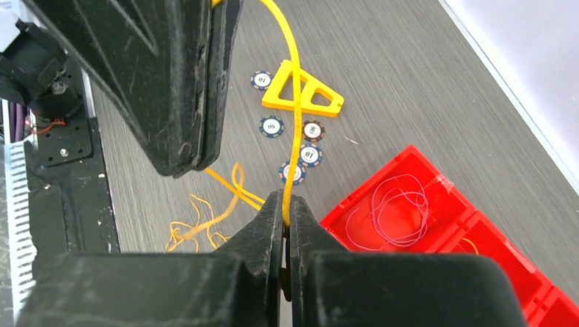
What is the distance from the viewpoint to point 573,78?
510mm

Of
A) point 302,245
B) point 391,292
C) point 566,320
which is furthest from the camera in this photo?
point 566,320

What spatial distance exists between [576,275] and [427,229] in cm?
23.9

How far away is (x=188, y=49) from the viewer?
3.40 inches

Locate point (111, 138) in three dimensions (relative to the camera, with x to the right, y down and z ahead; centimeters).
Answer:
(-27.4, -3.9, 49.1)

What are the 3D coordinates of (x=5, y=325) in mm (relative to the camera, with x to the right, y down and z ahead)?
(-341, 194, 382)

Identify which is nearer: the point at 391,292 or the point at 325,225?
the point at 391,292

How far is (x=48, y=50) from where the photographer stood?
40.0cm

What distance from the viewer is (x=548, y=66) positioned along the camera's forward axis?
0.54 meters

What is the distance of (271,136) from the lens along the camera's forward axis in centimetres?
51.3

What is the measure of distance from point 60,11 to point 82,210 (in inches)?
16.83

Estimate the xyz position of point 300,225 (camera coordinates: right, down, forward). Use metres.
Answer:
(0.004, 0.020, 0.102)

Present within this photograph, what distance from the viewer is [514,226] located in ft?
1.61

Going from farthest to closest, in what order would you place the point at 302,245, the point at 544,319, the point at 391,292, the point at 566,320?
the point at 544,319, the point at 566,320, the point at 302,245, the point at 391,292

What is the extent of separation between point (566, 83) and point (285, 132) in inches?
18.85

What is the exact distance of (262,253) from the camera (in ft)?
0.26

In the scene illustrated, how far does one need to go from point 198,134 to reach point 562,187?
650mm

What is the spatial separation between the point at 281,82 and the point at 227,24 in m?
0.45

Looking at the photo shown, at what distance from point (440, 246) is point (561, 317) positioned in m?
0.18

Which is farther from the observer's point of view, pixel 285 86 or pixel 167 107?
pixel 285 86

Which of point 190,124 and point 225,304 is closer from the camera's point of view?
point 225,304

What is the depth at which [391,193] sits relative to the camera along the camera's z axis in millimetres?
485

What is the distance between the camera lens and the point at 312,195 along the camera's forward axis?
0.48 meters
